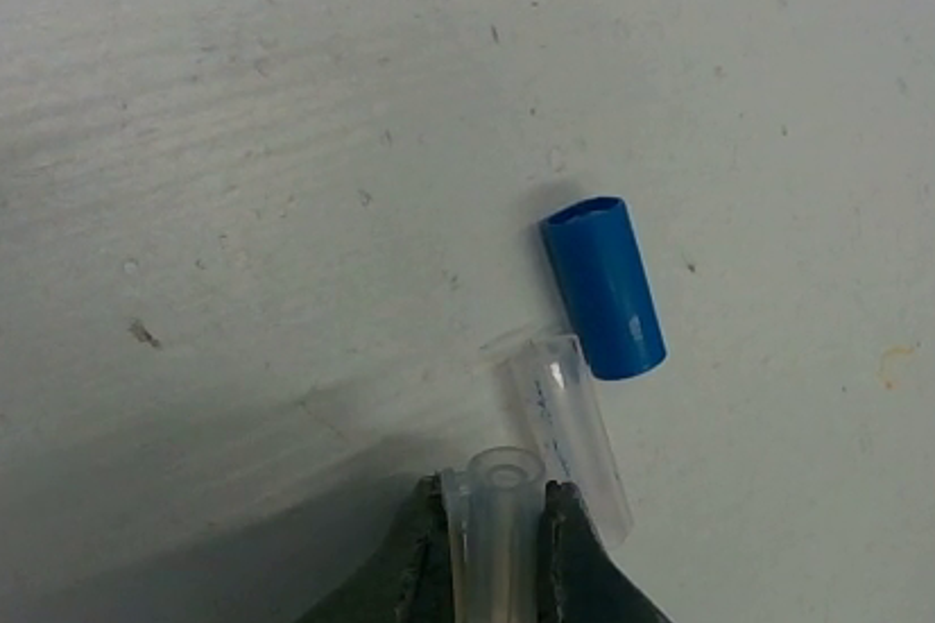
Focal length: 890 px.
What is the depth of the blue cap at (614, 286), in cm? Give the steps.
Actual size ~ 1.5 cm
Endpoints: (564, 300), (645, 278)
Size in pixels = sqrt((645 - 564)**2 + (300 - 278)**2) = 84 px
Distance from the camera = focal length * actual size / size in pixels = 890 * 1.5 / 84 = 15.9 cm
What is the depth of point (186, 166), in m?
0.12
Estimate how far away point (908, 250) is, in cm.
23.6
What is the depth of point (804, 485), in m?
0.22
